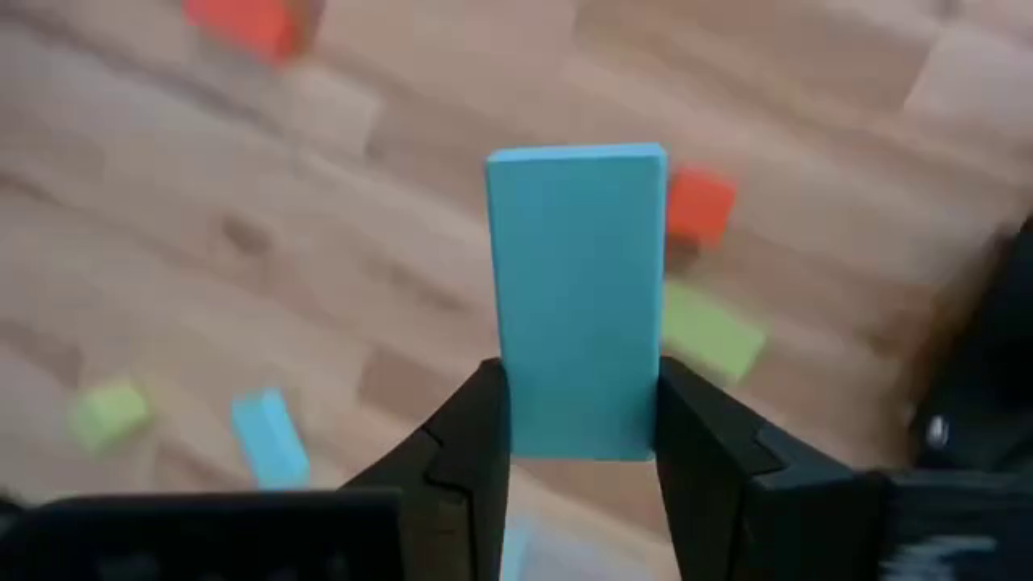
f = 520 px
<question>Moving at the same steady speed straight from the camera, which could the gripper reach first, the lime green bar near 707,333 or the teal block near 575,196?</question>
<answer>The teal block.</answer>
<question>Would the teal block near 575,196 need a longer hook than the lime green bar near 707,333 to pull it in to the camera?</question>
<answer>No.</answer>
<question>To tow the lime green bar near 707,333 toward the nearer side edge of the picture, do you pull it right?</question>
<answer>Yes.</answer>
